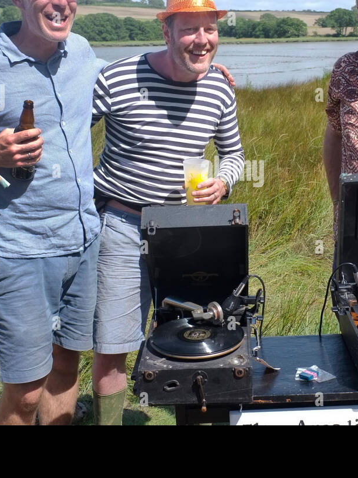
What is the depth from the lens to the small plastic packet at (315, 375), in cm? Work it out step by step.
Edges: (295, 372), (335, 376)
Real size parallel to the image plane ~ 15.7 cm
Apparent size = sqrt((335 - 295)**2 + (376 - 372)**2) = 40 px
Focal length ~ 600 px
Distance = focal length * real size / apparent size = 600 * 15.7 / 40 = 235.5 cm
